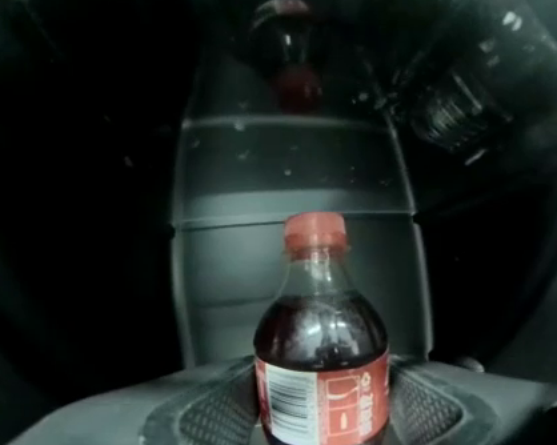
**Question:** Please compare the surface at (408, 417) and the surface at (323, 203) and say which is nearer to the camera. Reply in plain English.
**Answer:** The surface at (408, 417), it seems.

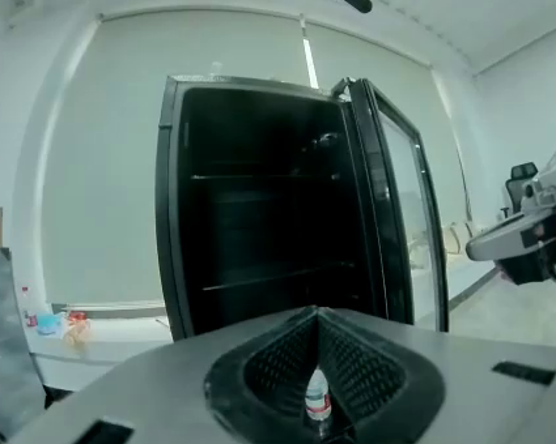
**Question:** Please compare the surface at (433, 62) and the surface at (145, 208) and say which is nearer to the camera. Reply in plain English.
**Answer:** The surface at (145, 208), it seems.

